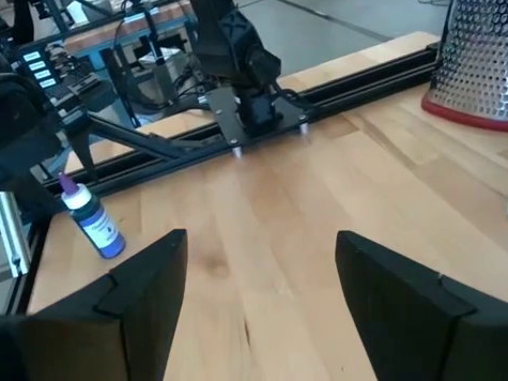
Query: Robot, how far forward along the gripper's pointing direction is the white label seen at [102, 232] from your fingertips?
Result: 10.3 inches in the pointing direction.
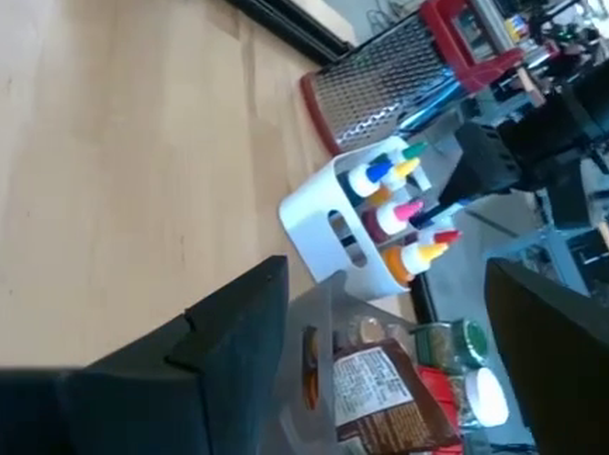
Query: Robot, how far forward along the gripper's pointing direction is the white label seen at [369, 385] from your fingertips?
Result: 5.8 inches in the pointing direction.
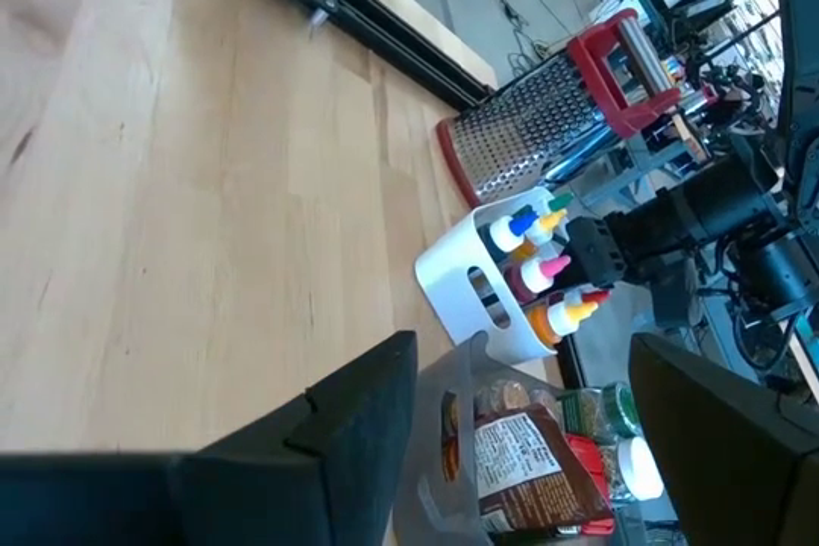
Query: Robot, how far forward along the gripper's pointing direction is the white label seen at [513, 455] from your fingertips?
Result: 5.9 inches in the pointing direction.
